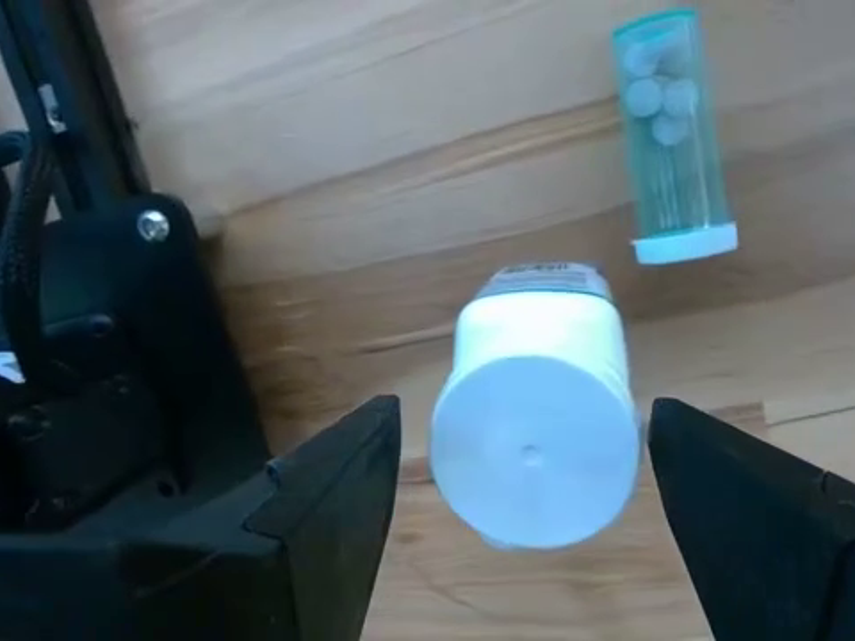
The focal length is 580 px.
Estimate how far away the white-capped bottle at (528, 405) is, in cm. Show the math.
Physical size ≈ 3.2 cm
Edge pixels: (435, 405), (635, 405)
Size in the image = 635 - 435 = 200 px
Distance from the camera = focal length * physical size / size in the image = 580 * 3.2 / 200 = 9.3 cm
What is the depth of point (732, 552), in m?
0.079
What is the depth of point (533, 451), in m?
0.094
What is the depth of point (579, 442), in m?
0.093
